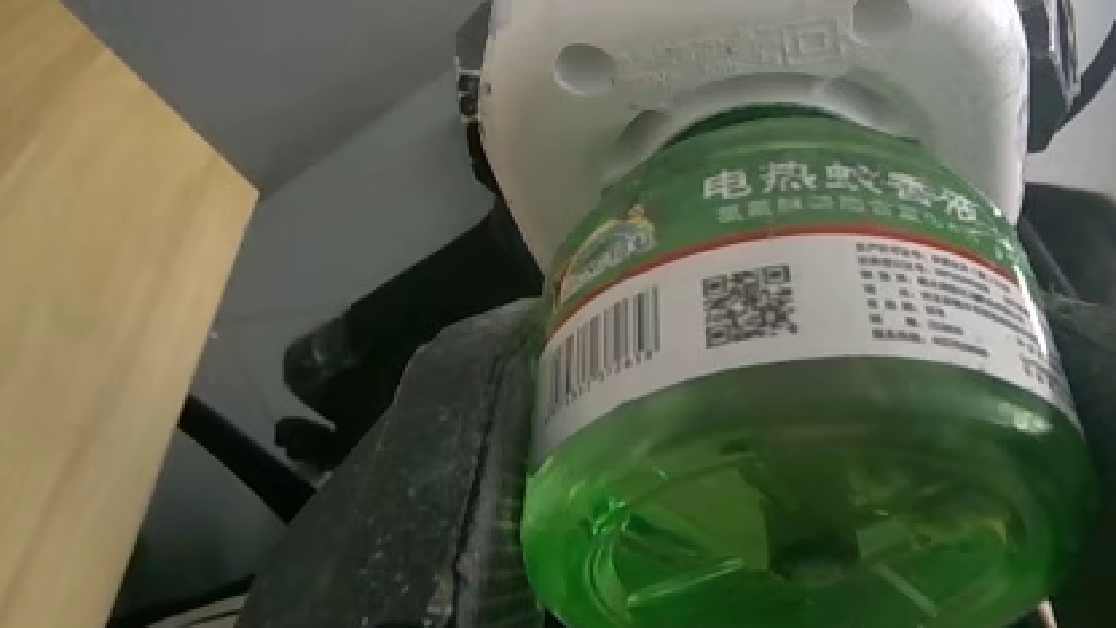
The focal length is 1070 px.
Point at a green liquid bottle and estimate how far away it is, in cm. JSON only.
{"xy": [811, 452], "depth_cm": 6.5}
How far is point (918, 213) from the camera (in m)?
0.075
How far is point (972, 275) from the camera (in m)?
0.072
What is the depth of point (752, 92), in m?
0.093
